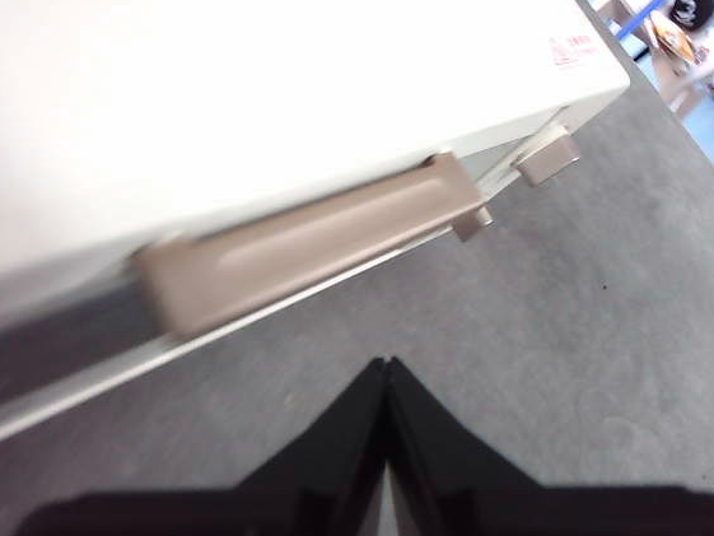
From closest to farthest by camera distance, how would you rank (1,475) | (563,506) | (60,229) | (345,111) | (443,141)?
1. (563,506)
2. (60,229)
3. (345,111)
4. (443,141)
5. (1,475)

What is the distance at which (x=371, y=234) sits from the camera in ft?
0.66

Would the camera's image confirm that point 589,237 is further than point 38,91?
Yes

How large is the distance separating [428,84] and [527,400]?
30.2cm

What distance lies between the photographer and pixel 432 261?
0.47m

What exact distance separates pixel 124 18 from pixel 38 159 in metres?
0.06

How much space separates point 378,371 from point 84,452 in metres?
0.24

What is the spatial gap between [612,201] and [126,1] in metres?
0.56

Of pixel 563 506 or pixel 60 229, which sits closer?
pixel 563 506

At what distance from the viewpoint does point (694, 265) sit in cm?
64.2

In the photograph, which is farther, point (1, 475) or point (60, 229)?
point (1, 475)

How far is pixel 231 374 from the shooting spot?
1.174ft

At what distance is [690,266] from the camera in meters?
0.64

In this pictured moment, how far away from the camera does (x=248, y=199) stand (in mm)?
174

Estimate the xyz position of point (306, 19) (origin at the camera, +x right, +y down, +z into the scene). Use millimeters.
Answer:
(-19, -93, 217)

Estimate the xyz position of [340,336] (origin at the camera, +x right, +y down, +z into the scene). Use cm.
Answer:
(-1.1, 4.8, 40.2)

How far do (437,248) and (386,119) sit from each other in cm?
27.3

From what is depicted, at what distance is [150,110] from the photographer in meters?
0.17

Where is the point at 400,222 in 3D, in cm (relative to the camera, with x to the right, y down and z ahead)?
(1.6, -1.7, 21.1)

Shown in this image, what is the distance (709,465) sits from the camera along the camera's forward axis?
1.688ft

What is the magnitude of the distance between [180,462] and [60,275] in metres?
0.20

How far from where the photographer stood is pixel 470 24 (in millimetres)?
264

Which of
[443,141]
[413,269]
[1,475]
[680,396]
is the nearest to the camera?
[443,141]
